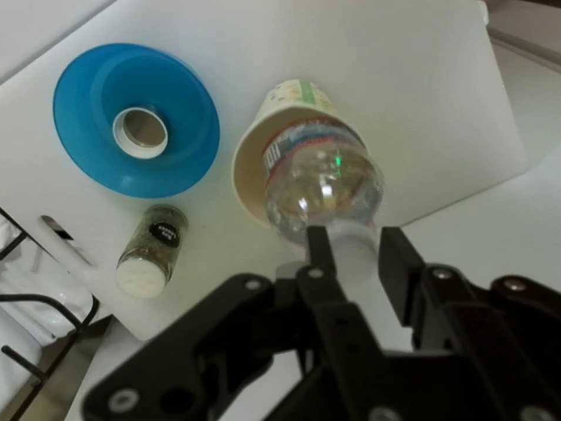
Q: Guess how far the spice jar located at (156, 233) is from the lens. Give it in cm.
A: Roughly 36.0 centimeters from the viewpoint.
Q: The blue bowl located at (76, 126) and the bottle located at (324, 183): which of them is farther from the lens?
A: The blue bowl sits farther back.
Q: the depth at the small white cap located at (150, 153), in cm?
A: The small white cap located at (150, 153) sits about 36.1 centimeters away.
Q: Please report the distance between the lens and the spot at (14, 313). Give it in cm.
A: Roughly 48.8 centimeters from the viewpoint.
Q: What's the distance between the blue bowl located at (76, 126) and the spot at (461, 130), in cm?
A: It's about 30.9 centimeters.
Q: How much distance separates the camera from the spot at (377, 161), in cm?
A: 37.7 centimeters from the camera.
